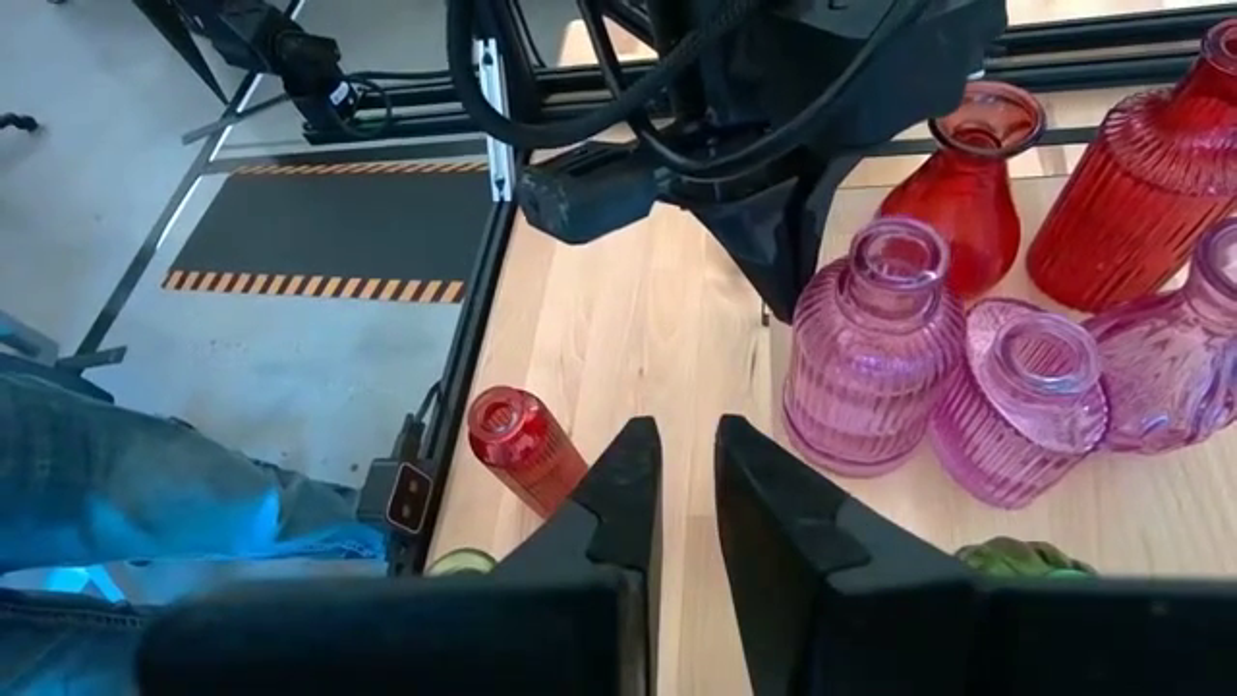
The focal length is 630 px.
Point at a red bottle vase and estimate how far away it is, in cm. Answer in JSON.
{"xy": [955, 196], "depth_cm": 28.5}
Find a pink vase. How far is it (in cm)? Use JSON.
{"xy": [878, 312], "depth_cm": 22.8}
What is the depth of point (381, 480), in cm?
43.4
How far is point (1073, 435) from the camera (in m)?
0.22
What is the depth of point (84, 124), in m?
2.41
